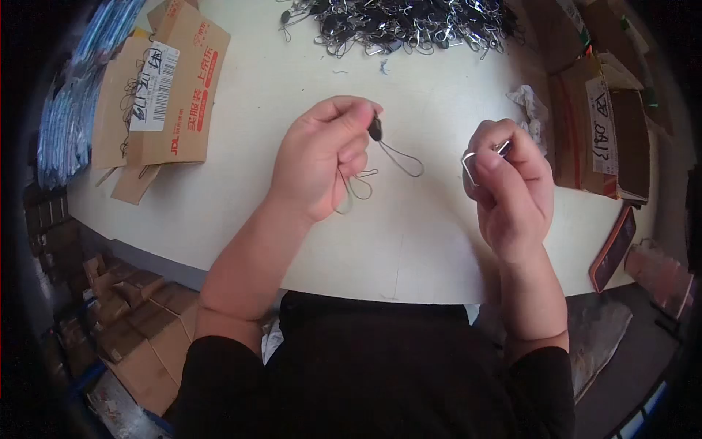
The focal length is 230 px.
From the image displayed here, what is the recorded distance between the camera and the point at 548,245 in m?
0.220

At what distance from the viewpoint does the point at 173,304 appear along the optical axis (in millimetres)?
1217

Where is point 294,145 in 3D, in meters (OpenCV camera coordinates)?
(-0.051, -0.058, 0.160)

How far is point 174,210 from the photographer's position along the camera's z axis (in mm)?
269

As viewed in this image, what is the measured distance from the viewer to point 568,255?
220 mm

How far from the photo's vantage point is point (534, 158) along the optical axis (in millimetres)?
103

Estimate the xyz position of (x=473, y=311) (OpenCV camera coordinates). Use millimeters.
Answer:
(241, 193, 412)

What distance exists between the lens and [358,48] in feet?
0.669

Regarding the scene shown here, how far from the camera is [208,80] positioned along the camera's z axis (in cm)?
20.5

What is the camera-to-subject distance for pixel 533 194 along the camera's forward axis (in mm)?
107

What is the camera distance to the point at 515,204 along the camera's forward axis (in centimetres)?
10.4

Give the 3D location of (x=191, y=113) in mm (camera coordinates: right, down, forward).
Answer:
(-210, -134, 198)
